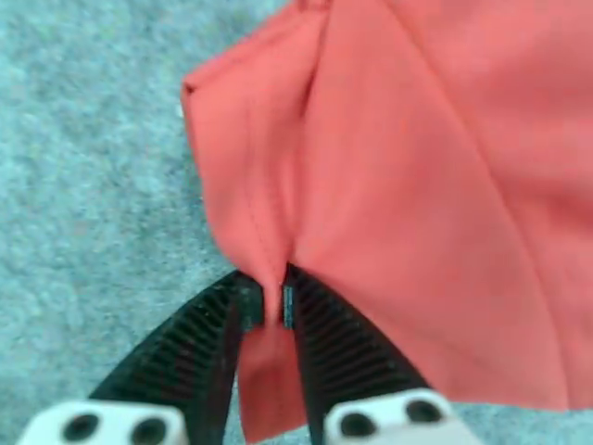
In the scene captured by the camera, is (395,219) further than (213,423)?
Yes

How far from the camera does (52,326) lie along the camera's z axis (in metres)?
0.128

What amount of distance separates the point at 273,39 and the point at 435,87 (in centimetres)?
3.9

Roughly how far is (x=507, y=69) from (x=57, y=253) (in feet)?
0.406

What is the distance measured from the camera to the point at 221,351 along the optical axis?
9.5cm

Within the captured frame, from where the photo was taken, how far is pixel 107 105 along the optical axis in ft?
0.328

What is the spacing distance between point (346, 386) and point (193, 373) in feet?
0.106

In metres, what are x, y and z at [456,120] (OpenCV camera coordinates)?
(0.040, -0.024, 0.103)

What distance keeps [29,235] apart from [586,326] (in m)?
0.161

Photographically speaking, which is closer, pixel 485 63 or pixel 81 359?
pixel 485 63

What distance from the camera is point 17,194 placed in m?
0.109

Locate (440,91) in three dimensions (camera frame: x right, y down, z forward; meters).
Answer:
(0.035, -0.030, 0.100)

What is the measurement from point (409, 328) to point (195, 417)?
71mm

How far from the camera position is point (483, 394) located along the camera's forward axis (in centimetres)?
13.2

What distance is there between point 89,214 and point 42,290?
3.0 centimetres

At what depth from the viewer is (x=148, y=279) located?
0.401 ft

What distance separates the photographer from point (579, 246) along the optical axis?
11.7cm

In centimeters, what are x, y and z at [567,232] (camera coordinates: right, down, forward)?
(7.5, 0.4, 11.5)

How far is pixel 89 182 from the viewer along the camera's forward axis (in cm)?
10.8

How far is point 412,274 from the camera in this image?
0.394 ft
